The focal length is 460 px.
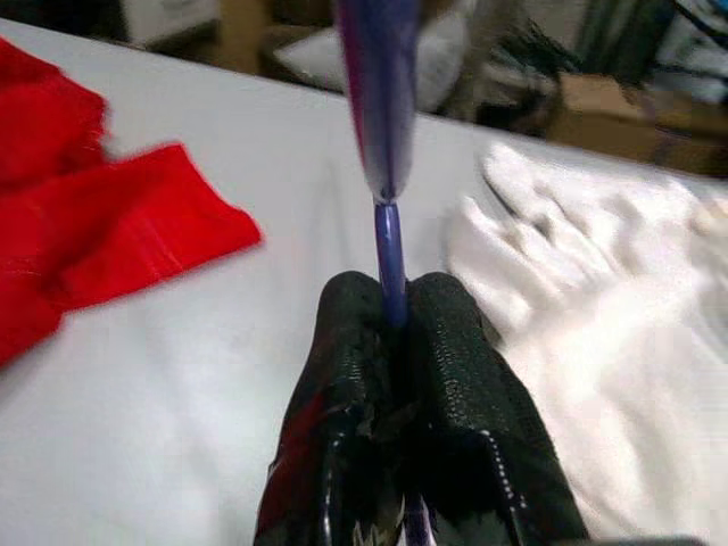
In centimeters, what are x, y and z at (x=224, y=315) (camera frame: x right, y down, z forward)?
(-7.8, 2.7, 26.0)

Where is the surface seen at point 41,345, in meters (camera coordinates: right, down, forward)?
(-0.159, 0.039, 0.227)

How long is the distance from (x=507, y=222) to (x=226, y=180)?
212 mm

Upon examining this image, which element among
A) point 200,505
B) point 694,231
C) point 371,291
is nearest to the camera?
point 371,291

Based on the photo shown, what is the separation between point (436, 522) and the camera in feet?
0.202

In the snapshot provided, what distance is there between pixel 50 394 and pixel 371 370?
211 mm

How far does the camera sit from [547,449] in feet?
0.192

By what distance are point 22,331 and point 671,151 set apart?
4.144 ft

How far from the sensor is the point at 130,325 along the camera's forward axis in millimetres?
244

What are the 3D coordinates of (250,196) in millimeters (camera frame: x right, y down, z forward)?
(-83, -51, 339)

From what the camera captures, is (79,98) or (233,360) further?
(79,98)

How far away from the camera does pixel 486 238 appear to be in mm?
304

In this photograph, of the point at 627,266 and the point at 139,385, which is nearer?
the point at 139,385

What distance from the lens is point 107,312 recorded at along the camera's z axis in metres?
0.247

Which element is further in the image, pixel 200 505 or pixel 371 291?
pixel 200 505

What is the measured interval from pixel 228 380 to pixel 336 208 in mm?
159

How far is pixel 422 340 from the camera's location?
71mm

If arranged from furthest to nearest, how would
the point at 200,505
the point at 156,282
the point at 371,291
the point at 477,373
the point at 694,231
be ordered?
the point at 694,231 > the point at 156,282 > the point at 200,505 > the point at 371,291 > the point at 477,373

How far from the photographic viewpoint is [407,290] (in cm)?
8.5

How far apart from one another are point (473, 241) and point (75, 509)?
0.819ft

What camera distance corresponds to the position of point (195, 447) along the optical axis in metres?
0.207

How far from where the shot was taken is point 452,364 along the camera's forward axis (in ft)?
0.211

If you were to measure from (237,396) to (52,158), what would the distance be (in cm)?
21.6
